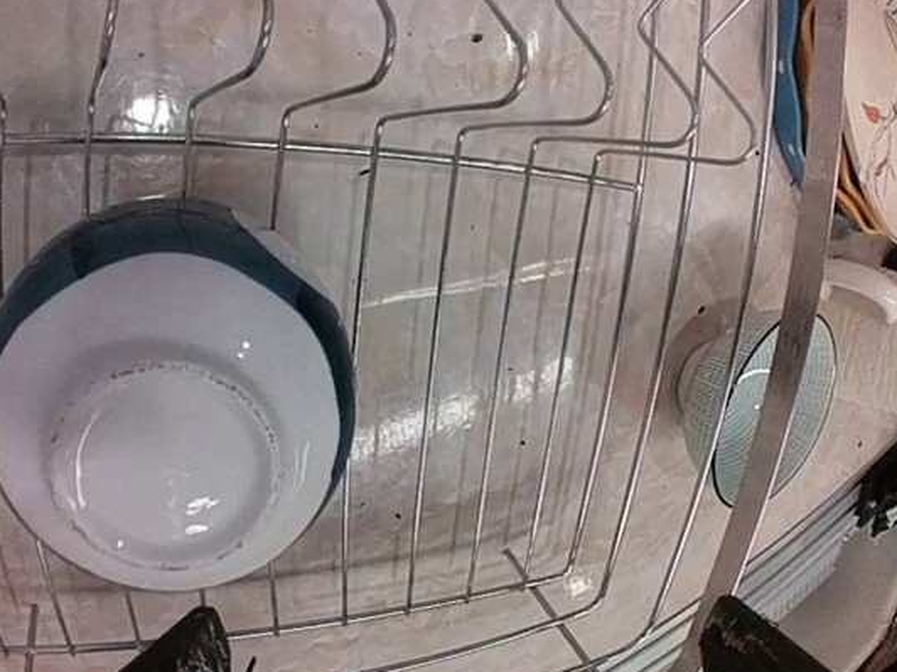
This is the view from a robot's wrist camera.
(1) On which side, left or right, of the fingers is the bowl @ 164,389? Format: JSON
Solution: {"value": "left"}
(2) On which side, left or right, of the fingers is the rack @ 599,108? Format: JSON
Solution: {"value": "right"}
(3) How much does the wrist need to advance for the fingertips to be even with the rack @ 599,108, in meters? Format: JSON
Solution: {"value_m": 0.208}
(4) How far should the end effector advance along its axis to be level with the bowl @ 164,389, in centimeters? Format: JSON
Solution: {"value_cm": 3.8}
